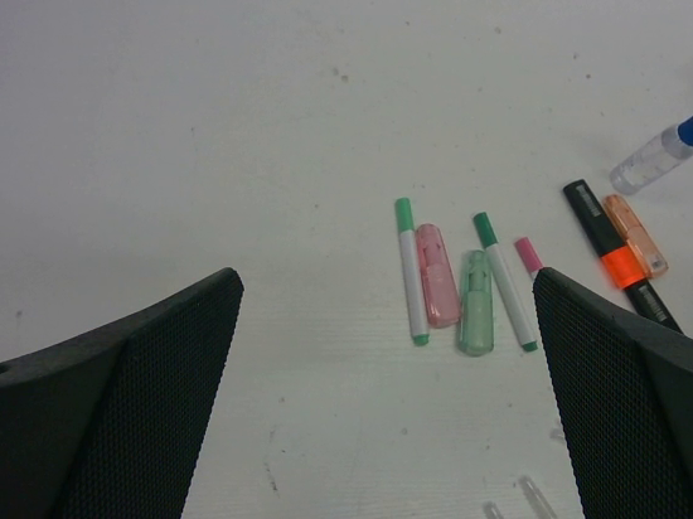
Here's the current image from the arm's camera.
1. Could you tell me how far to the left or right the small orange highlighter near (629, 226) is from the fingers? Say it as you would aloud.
right by twenty-one centimetres
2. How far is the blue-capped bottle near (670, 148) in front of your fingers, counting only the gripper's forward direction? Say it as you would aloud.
twenty-three centimetres
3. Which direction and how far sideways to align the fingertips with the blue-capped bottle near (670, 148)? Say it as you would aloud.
right by twenty-three centimetres
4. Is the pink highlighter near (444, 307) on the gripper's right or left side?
right
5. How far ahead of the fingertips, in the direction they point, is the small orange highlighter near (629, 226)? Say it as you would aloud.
twenty-two centimetres
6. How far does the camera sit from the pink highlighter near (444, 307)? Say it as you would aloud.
thirty-nine centimetres
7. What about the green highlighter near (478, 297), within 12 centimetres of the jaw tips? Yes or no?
no
